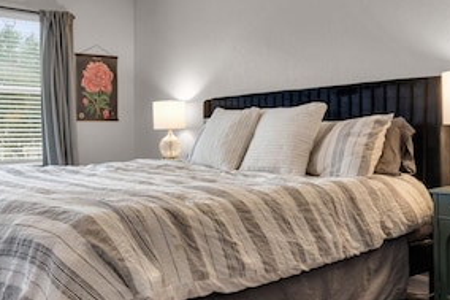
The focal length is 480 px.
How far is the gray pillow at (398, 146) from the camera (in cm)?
287.7
